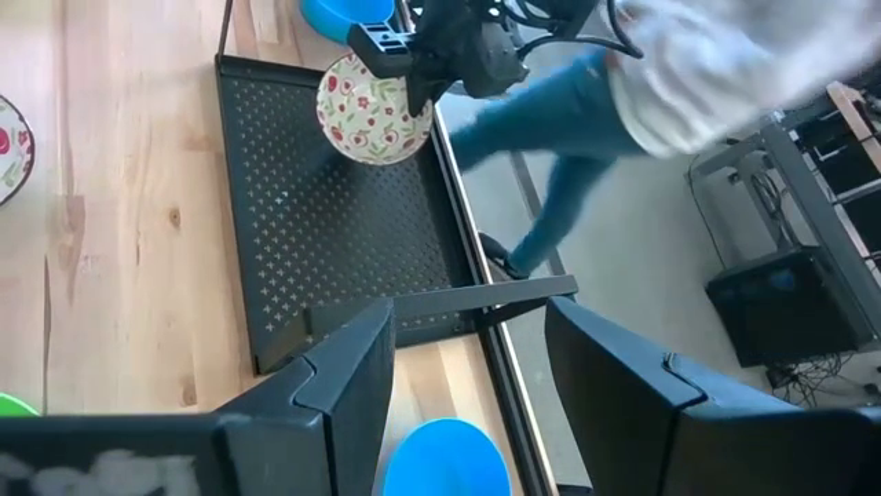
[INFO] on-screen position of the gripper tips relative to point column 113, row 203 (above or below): below
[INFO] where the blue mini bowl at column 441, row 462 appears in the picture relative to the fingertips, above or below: below
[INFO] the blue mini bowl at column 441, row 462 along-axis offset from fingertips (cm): 20.4
